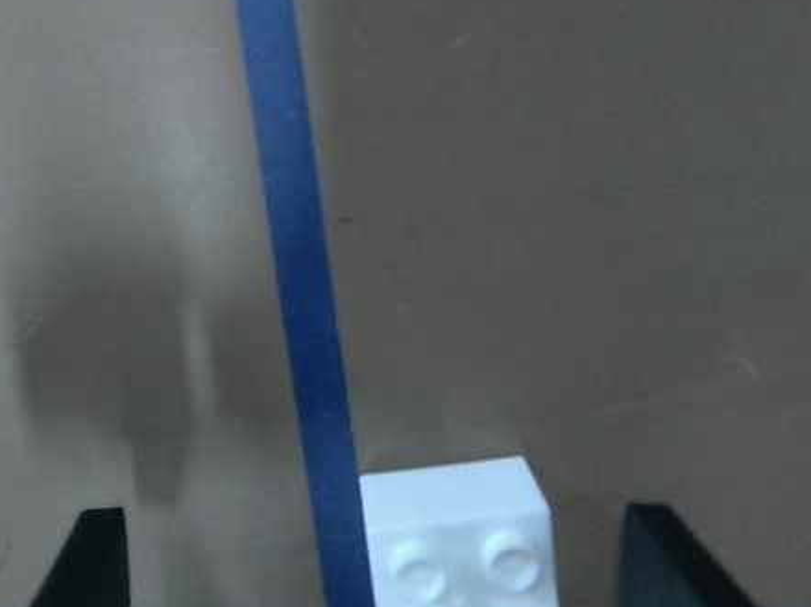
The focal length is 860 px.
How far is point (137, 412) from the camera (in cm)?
16.6
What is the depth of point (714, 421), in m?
0.17
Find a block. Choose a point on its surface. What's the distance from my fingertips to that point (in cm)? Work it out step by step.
Where the fingertips would meet: at (379, 520), depth: about 16.0 cm
Block: at (459, 534), depth: about 15.0 cm
Forward = object depth - fingertip depth = 15.0 - 16.0 = -1.0 cm
Right of the fingertips: about 1.3 cm
Down from the fingertips: about -0.1 cm
Distance = sqrt(forward^2 + right^2 + down^2) = sqrt((-1.0)^2 + 1.3^2 + (-0.1)^2) = 1.6 cm
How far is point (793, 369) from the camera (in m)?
0.16
